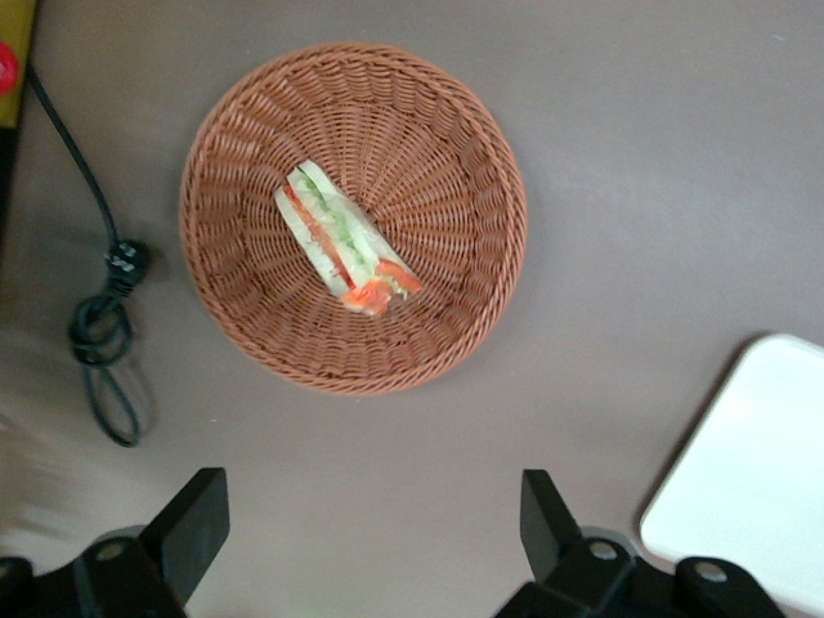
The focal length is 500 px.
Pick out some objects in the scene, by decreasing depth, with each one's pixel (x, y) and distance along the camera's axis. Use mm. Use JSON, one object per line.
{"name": "white tray", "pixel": [746, 489], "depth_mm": 521}
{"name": "brown wicker basket", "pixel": [402, 137], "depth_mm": 434}
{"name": "sandwich", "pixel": [348, 252], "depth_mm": 367}

